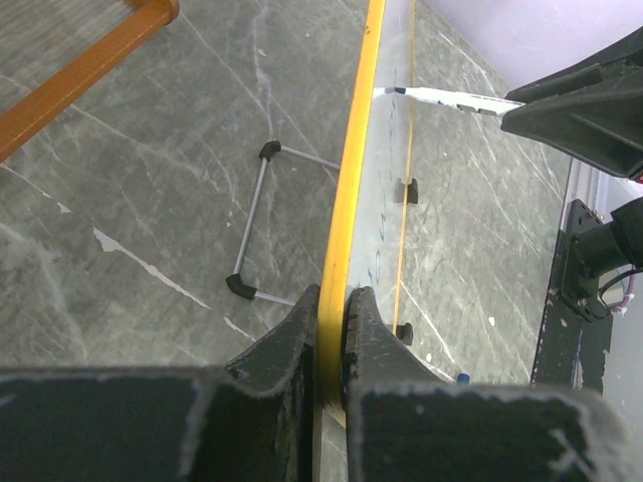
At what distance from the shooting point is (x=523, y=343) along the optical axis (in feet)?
1.581

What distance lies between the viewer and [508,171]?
0.596 m

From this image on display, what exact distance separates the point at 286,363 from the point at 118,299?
0.270m

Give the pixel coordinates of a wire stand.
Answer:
(251, 219)

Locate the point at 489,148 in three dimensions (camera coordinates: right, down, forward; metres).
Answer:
(0.239, -0.132, 0.595)

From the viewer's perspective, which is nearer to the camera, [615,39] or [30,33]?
[30,33]

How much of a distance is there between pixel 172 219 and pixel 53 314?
104mm

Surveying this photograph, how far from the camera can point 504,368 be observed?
1.496ft

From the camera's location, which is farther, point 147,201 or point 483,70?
point 483,70

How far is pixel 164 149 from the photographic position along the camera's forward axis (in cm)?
37.1

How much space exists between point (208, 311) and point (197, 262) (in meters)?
0.040

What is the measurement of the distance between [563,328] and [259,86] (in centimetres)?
45.8

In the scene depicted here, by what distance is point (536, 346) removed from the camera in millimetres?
489

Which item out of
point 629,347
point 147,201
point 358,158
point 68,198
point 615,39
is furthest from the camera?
point 615,39

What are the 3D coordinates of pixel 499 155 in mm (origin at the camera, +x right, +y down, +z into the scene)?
(255, -123, 599)

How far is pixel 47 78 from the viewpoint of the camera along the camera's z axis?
1.136ft

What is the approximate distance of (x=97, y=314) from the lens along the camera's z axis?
305 millimetres

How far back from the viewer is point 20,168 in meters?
0.317
